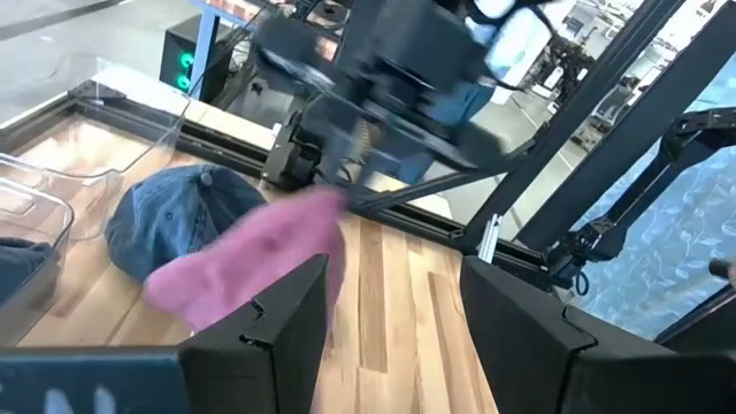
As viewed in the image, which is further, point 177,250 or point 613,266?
point 613,266

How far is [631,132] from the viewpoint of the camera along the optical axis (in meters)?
2.15

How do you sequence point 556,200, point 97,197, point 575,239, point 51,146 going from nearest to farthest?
point 97,197 < point 51,146 < point 575,239 < point 556,200

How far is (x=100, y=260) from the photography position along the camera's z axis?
429mm

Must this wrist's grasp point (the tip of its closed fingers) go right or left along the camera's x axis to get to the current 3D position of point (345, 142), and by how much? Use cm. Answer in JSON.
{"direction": "left", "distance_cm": 2.7}

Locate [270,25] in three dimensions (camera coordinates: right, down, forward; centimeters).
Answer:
(-6.1, -11.3, 22.6)

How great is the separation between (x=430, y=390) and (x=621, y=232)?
1.793 ft

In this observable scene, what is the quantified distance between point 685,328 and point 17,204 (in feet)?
8.93

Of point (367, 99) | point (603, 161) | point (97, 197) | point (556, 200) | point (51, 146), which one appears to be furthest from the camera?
point (556, 200)

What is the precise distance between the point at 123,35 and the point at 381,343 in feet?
9.47

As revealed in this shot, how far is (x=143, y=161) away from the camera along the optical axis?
0.58 meters

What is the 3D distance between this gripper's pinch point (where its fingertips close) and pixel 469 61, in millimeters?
152

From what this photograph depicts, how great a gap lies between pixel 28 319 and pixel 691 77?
105.96 inches

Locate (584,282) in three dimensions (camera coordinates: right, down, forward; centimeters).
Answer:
(50.6, 17.0, 87.4)

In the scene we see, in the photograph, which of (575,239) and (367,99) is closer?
(367,99)

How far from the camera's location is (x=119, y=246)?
16.27 inches

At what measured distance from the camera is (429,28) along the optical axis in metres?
0.20

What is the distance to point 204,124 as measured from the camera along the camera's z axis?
725 millimetres

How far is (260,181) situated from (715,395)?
0.68 meters

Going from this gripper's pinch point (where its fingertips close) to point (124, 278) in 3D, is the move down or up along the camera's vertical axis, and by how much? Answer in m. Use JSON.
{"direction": "down", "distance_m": 0.060}

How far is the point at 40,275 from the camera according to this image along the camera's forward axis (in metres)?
0.33

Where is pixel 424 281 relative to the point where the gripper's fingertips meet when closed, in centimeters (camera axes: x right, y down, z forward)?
(8.6, 10.6, 55.2)

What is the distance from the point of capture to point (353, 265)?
0.61m

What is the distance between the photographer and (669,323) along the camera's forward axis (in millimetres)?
2073

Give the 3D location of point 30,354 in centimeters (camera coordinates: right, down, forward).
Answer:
(-3.2, 1.4, 3.5)

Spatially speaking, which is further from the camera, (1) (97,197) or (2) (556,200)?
(2) (556,200)

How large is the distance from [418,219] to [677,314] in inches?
83.14
